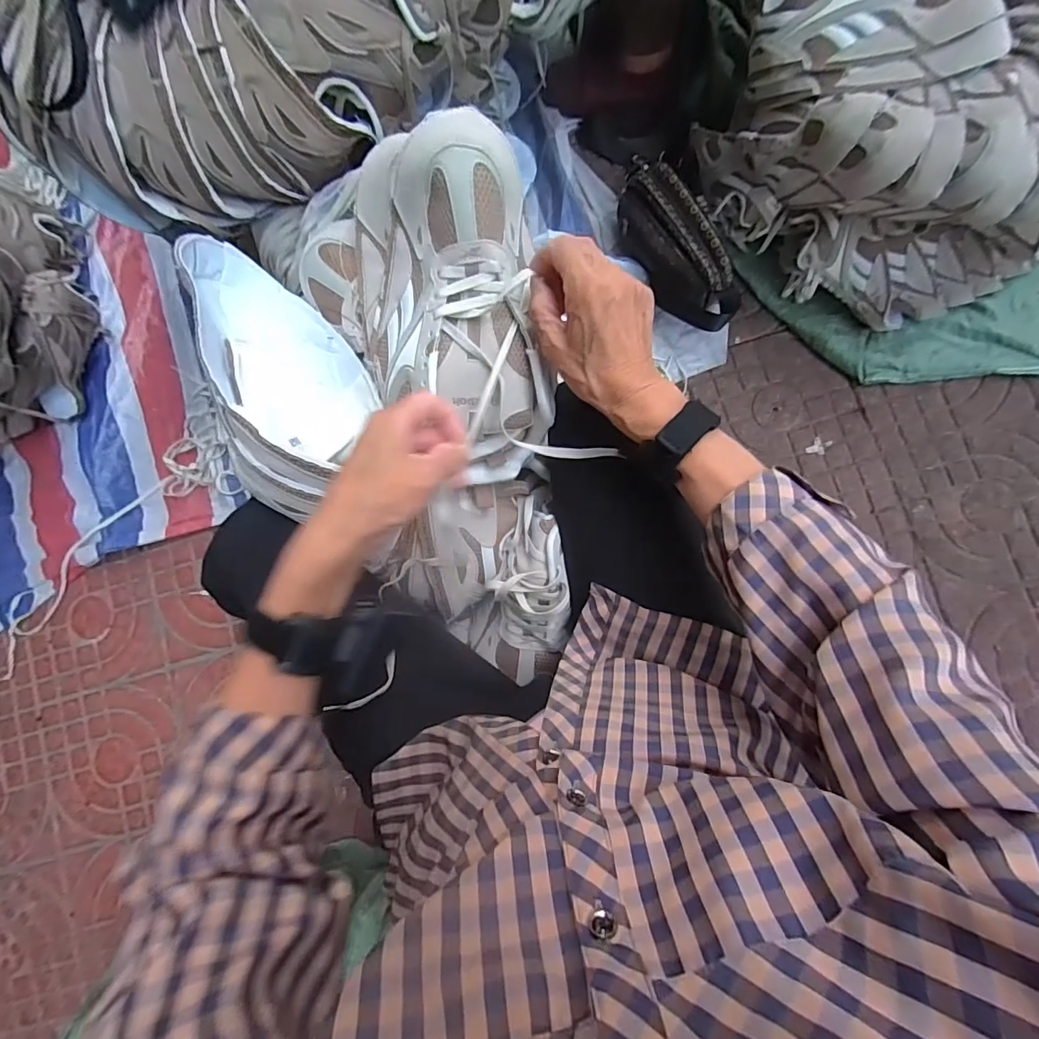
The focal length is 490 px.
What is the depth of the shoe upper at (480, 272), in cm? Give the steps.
Edges: (438, 112), (488, 483)
Real size ≈ 28.6 cm
Size in the image = √((488 − 438)² + (483 − 112)²) = 374 px
Depth = focal length × real size ÷ size in the image = 490 × 28.6 ÷ 374 = 37.5 cm
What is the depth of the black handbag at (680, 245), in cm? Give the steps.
Edges: (629, 168), (728, 324)
Real size ≈ 28.3 cm
Size in the image = √((728 − 629)² + (324 − 168)²) = 185 px
Depth = focal length × real size ÷ size in the image = 490 × 28.3 ÷ 185 = 75.0 cm
